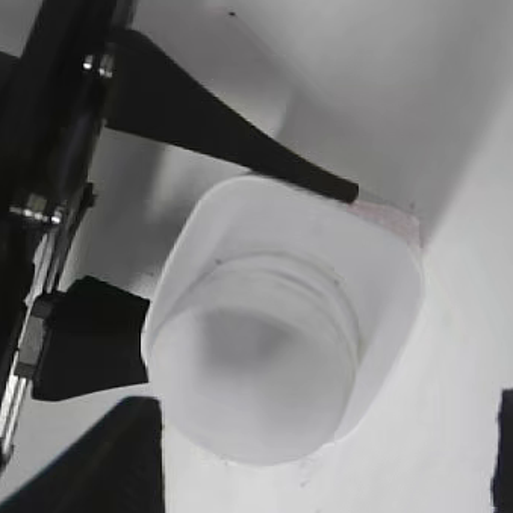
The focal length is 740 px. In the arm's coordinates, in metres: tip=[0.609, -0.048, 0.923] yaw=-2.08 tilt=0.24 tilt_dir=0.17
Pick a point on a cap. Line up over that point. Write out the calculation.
Cap: at (258, 371)
Where the gripper would land: (336, 431)
Error right in the picture ≈ -0.014 m
Error up in the picture ≈ 0.011 m
Picture right, in the arm's axes = (cos(yaw), sin(yaw)) = (cos(-2.08), sin(-2.08)) = (-0.487, -0.873)
Picture up, in the arm's axes = (-sin(yaw), cos(yaw)) = (0.873, -0.487)
Move = error right × picture right + error up × picture up = -0.014 × (-0.487, -0.873) + 0.011 × (0.873, -0.487) = (0.016, 0.007) m
Goal = tip + move = (0.609, -0.048) + (0.016, 0.007) = (0.625, -0.041) m
Distance to move = √(0.016² + 0.007²) = 0.017 m
Already lined up (within 0.02 m)? 0.017 < 0.02, so yes
